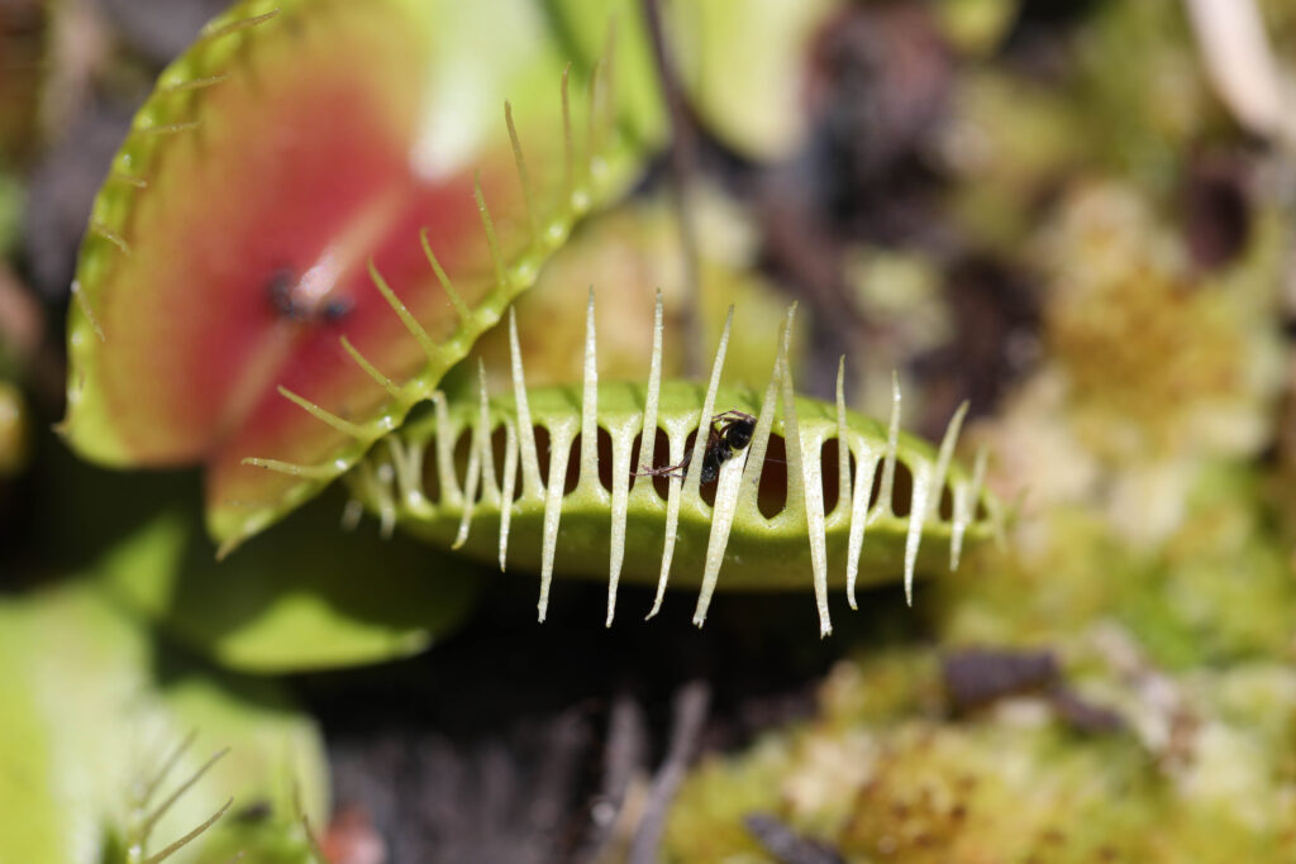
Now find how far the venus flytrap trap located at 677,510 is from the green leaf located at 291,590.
around 0.8in
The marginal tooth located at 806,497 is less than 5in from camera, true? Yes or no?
yes
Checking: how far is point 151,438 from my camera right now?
around 2.6in
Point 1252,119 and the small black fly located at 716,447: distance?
around 1.3in
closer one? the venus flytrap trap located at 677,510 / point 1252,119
the venus flytrap trap located at 677,510
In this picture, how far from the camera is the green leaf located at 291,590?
around 2.7in
